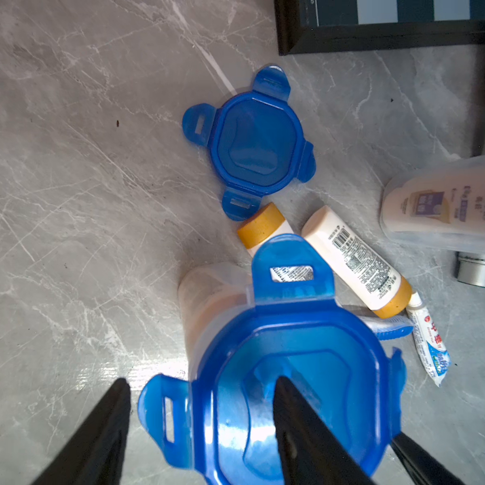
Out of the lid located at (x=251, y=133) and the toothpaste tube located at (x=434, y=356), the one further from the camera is the toothpaste tube.
